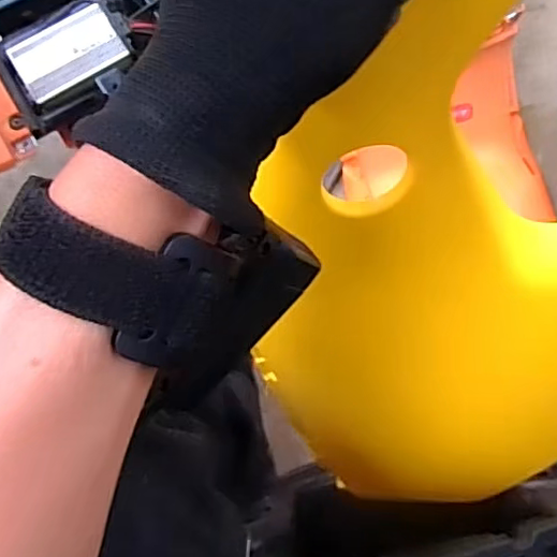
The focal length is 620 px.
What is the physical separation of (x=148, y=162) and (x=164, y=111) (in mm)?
14

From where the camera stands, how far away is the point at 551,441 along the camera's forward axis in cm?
52.4

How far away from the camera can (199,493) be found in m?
0.311

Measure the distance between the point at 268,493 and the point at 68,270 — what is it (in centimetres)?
50.7

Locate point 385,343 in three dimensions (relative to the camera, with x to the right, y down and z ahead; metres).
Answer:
(0.069, 0.036, 0.399)

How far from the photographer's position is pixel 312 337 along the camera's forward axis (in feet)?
1.205

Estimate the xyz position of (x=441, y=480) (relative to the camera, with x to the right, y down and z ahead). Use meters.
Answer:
(0.135, 0.154, 0.533)

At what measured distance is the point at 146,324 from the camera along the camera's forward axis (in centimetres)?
17.1

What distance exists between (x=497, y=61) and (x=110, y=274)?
629 mm

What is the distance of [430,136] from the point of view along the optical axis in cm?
26.0

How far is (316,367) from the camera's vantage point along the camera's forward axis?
15.87 inches

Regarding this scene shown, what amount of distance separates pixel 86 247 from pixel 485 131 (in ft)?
2.066

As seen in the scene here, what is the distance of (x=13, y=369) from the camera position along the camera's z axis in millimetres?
161

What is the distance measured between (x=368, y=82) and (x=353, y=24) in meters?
0.073

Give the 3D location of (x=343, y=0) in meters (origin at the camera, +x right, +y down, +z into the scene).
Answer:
(0.017, -0.071, 0.145)

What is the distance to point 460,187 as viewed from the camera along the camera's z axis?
29.1 cm

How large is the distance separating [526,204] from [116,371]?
2.108 feet

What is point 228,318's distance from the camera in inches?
8.84
